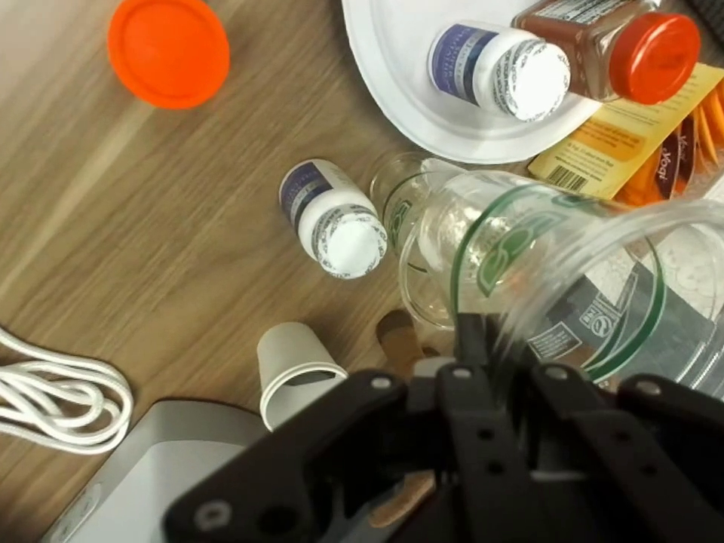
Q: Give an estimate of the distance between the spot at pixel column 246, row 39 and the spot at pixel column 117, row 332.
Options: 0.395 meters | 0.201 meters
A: 0.201 meters
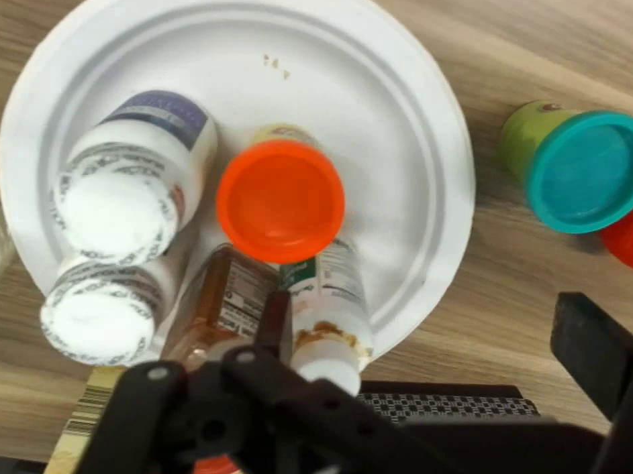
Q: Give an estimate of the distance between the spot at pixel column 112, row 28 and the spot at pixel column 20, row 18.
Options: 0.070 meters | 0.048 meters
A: 0.048 meters
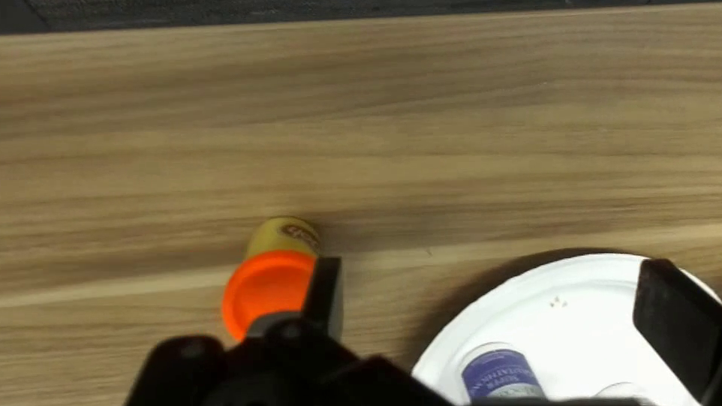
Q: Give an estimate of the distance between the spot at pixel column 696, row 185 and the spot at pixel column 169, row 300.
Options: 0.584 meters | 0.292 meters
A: 0.292 meters
